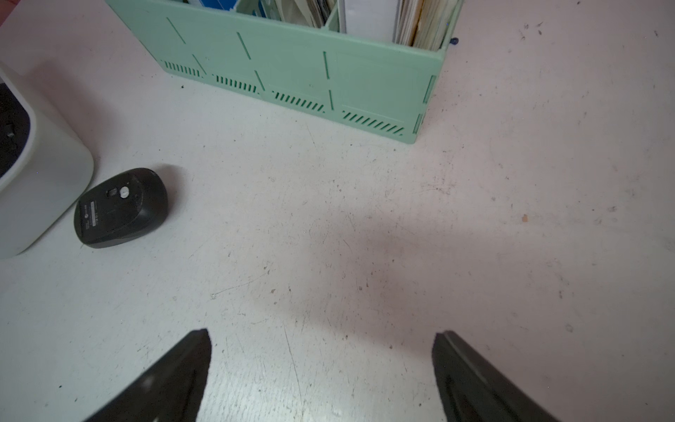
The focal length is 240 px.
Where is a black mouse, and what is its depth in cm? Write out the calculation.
Position in the image: (122, 208)
Opposite edges: (74, 227), (166, 190)
Span in pixels = √((166 - 74)² + (227 - 190)²) = 99 px
Real span ≈ 9.3 cm
Depth = focal length × real span / span in pixels = 240 × 9.3 / 99 = 22.5 cm
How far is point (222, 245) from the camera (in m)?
0.226
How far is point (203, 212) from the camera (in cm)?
24.0
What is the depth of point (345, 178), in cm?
22.8
